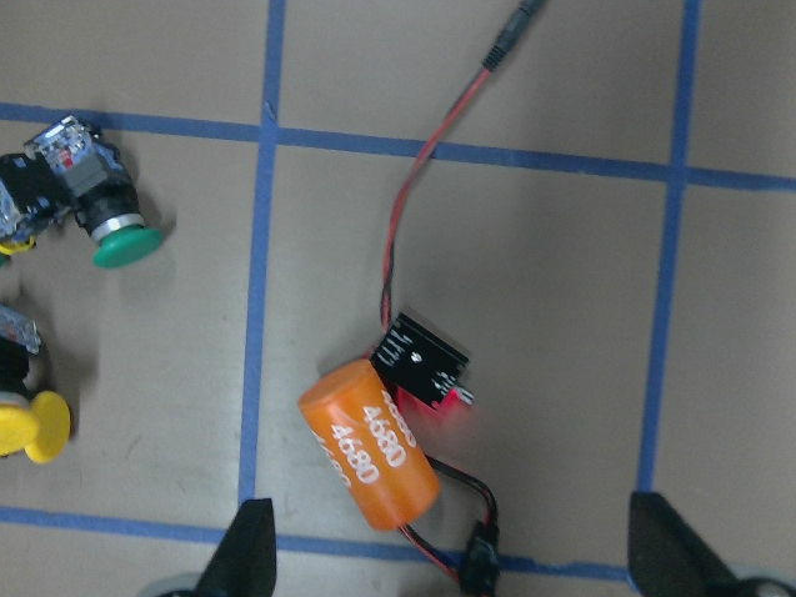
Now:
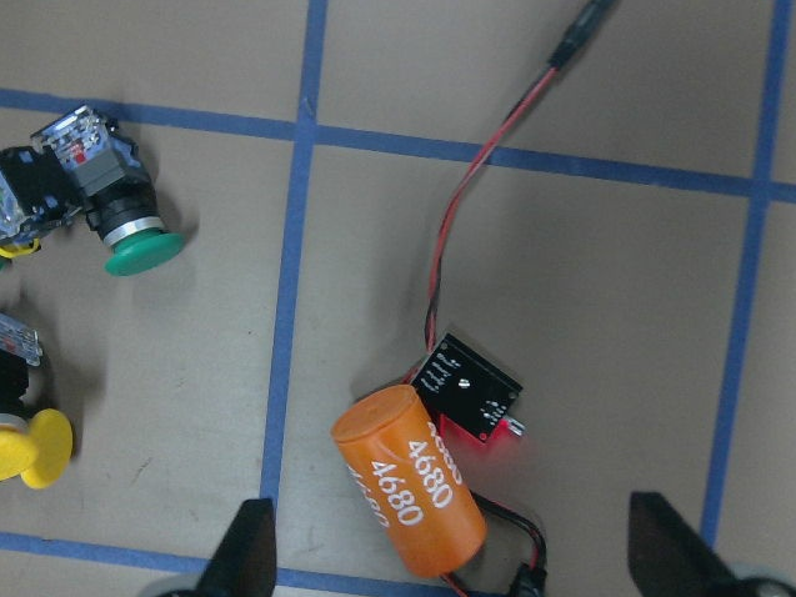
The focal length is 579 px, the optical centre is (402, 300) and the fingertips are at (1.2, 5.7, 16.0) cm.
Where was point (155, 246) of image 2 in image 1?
[137, 240]
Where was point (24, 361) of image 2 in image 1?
[24, 349]
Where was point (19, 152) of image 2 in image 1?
[13, 159]
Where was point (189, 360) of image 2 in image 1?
[172, 345]
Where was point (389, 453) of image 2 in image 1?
[347, 417]
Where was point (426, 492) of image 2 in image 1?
[381, 452]
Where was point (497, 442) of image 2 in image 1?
[449, 410]
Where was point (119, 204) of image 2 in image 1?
[103, 202]
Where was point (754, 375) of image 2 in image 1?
[678, 344]
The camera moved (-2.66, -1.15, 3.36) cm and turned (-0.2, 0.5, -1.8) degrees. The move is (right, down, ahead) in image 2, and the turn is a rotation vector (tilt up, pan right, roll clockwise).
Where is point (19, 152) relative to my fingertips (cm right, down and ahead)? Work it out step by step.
Match in image 1: (13, 159)
Lens distortion: small
With the camera's turn undone = (13, 159) rotated by (0.2, -0.5, 1.8) degrees = (10, 144)
Parallax in x = 10 - 19 = -9 px, too small to triangulate
Depth ≈ 25.3 cm
Right of the camera = (x - centre x) · depth / focal length = (19 - 402) · 25.3 / 579 = -16.7 cm
Down from the camera = (y - centre y) · depth / focal length = (152 - 300) · 25.3 / 579 = -6.5 cm
From the fingertips = (right, down, depth) - fingertips = (-16.7, -6.5, 25.3) - (1.2, 5.7, 16.0) = (-17.9, -12.2, 9.3) cm
Between the fingers? no
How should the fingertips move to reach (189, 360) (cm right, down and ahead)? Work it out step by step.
Match in image 1: (172, 345)
Lens distortion: small
With the camera's turn undone = (172, 345) rotated by (0.2, -0.5, 1.8) degrees = (165, 336)
Parallax in x = 165 - 189 = -24 px
Pixels from centre = 165 - 402 = -237 px
Depth = (focal length · move right - pixels from centre · move ahead) / parallax = (579 · (-2.66) - (-237) · 3.36) / (-24) = (-1540.14 - (-796.32)) / (-24) = -743.82 / (-24) = 31.0 cm
Right of the camera = (x - centre x) · depth / focal length = (189 - 402) · 31.0 / 579 = -11.4 cm
Down from the camera = (y - centre y) · depth / focal length = (360 - 300) · 31.0 / 579 = 3.2 cm
From the fingertips = (right, down, depth) - fingertips = (-11.4, 3.2, 31.0) - (1.2, 5.7, 16.0) = (-12.6, -2.5, 15.0) cm
Between the fingers? no
